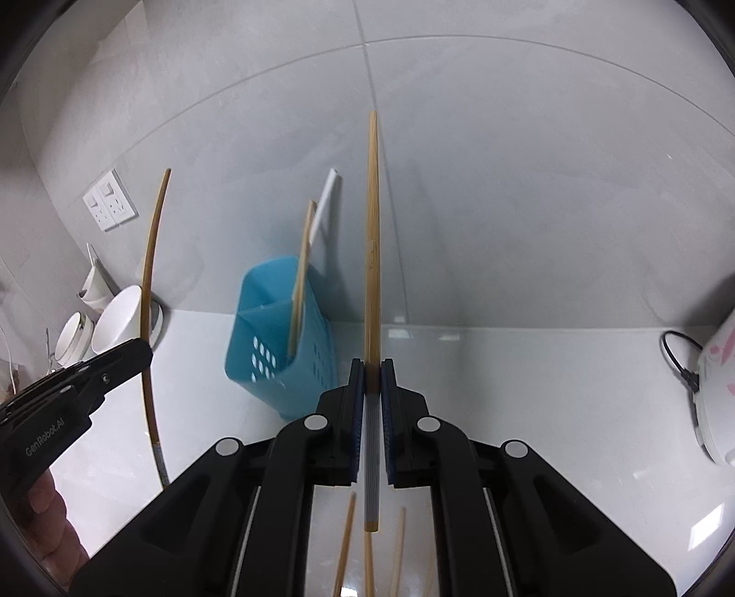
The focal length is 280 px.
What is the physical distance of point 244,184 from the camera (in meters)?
0.252

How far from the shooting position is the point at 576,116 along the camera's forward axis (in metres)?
0.142

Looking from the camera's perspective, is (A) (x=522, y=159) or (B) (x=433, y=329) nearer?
(A) (x=522, y=159)

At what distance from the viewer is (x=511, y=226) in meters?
0.237

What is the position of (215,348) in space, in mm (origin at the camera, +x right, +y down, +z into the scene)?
(-268, 82, 418)

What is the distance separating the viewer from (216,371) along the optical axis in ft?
1.267

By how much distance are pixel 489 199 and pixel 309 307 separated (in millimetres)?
206

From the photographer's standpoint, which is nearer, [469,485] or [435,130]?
[469,485]

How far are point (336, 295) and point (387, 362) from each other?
0.815 feet

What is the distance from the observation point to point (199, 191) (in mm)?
263

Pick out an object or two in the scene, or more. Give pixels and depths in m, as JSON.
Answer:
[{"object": "white chopstick", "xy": [324, 202], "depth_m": 0.241}, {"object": "ridged grey handle", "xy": [372, 459], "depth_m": 0.118}, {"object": "white counter", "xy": [528, 377], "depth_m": 0.305}, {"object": "tan chopstick", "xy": [301, 276], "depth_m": 0.262}]

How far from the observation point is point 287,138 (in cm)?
21.0

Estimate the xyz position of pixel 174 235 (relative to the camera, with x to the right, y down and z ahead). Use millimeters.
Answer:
(-287, -92, 325)

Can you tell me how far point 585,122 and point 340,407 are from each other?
25.6cm

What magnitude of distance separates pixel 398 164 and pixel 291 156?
0.097 metres

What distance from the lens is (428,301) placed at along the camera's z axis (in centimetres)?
34.0

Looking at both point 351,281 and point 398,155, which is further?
point 351,281

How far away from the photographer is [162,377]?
391mm
